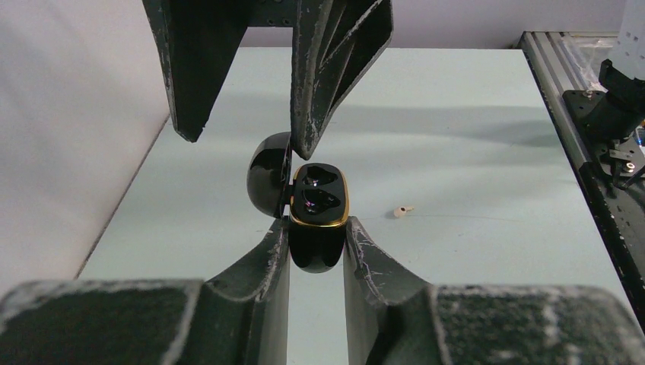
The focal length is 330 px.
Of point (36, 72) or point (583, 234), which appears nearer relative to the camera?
point (36, 72)

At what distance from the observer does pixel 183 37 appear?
0.15 metres

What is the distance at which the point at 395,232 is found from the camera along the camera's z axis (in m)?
0.46

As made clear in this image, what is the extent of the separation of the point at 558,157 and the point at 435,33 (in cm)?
40.2

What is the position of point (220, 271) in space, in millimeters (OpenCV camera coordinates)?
(-141, 119, 440)

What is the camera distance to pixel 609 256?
42.6cm

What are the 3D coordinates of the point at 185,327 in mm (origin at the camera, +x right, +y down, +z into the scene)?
(-14, 14, 32)

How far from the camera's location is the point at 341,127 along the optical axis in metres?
0.59

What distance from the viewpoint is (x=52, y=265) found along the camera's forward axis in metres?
0.42

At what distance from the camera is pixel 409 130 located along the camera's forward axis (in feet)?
1.88

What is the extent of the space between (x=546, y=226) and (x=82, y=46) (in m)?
0.69

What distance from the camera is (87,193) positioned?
468 mm

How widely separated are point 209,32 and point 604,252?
1.712 ft

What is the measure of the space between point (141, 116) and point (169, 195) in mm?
163

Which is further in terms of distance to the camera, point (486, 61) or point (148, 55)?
point (486, 61)

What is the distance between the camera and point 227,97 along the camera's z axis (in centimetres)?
65.9

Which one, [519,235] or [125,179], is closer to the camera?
[519,235]
